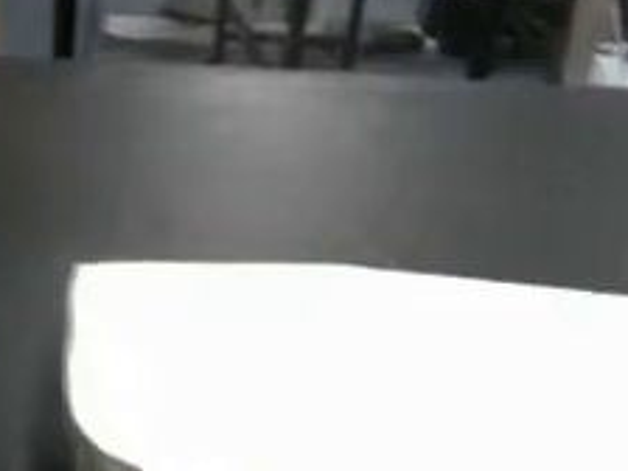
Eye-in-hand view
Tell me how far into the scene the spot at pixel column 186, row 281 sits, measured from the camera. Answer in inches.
12.1 in
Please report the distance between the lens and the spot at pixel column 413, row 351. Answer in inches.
11.8 in
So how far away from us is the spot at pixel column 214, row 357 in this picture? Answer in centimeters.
27.7 cm
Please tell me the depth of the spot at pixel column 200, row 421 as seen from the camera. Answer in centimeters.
26.6 cm
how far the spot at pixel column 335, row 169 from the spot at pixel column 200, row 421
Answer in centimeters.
21.2 cm
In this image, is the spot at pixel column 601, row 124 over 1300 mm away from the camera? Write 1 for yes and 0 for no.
0
